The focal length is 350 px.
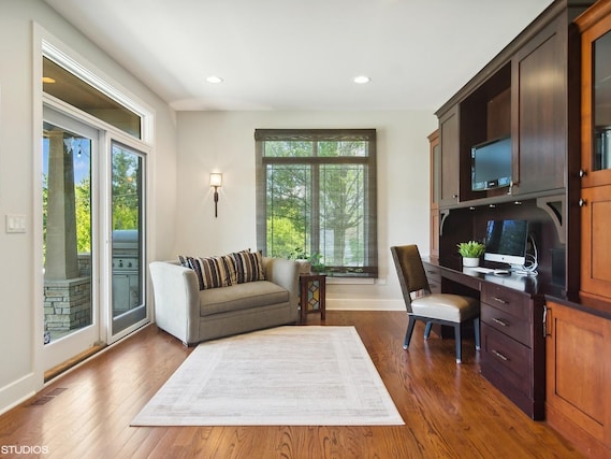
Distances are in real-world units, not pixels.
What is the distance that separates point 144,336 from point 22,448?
5.93 feet

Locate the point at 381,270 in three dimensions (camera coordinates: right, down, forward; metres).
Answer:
(1.02, 0.55, 4.66)

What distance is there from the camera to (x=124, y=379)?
8.33 feet

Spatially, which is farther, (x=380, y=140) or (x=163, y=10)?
(x=380, y=140)

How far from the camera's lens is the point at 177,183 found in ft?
15.4

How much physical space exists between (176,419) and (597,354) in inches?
86.6

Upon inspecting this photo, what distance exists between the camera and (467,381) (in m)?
2.53

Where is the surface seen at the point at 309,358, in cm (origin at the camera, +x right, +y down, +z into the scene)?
(4, 108, 291)

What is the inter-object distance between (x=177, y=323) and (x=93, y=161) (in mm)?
1684

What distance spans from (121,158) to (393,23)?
2816 mm

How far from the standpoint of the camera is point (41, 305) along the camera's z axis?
238 centimetres

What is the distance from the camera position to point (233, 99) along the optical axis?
13.9 feet

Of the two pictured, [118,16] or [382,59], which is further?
[382,59]

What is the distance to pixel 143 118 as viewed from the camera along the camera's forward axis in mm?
4019

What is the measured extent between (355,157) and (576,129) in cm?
280

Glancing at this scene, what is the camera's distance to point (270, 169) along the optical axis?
4.66 meters

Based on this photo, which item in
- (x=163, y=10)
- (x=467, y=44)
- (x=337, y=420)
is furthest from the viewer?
(x=467, y=44)

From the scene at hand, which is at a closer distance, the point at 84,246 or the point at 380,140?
the point at 84,246

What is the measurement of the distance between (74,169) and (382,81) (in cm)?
307

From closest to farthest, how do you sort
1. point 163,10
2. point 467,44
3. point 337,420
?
1. point 337,420
2. point 163,10
3. point 467,44

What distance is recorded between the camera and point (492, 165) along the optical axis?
2.94 m

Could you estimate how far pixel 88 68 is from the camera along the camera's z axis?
2884 mm

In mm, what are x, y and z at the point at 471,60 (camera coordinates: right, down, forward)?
(1550, -1570, 3258)
